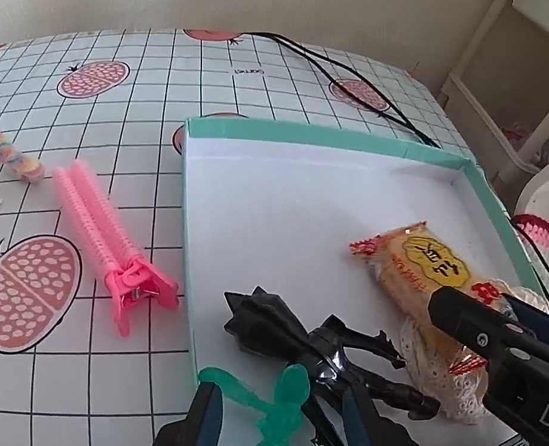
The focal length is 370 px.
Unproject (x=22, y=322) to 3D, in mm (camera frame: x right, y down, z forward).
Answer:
(-126, 42, 147)

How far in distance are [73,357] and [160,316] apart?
48mm

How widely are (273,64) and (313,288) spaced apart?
0.874 feet

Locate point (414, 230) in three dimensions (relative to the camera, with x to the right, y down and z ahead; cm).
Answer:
(8.0, 0.2, 20.0)

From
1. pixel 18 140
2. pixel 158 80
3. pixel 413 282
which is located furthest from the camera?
pixel 158 80

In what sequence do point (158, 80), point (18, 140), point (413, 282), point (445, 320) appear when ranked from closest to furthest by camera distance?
point (445, 320) < point (413, 282) < point (18, 140) < point (158, 80)

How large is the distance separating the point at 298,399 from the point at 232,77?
0.952 ft

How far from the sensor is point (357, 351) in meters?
0.169

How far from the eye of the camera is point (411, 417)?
143 millimetres

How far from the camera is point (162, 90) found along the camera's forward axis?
29.1 centimetres

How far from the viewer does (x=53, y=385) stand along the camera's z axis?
0.133m

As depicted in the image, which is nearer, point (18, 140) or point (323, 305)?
point (323, 305)

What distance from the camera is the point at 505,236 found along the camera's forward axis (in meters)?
0.242

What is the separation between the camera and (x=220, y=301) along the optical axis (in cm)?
17.8

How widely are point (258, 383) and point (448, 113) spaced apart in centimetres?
52.1

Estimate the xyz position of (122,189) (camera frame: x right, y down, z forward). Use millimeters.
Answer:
(-93, -24, 213)

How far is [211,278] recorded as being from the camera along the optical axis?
0.184 m

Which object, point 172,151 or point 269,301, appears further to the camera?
point 172,151

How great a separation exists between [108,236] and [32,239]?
2.36 inches

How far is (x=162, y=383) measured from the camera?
14.7cm

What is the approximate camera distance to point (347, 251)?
218 millimetres

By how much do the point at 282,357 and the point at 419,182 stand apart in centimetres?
19.9

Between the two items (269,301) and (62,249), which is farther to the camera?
(62,249)
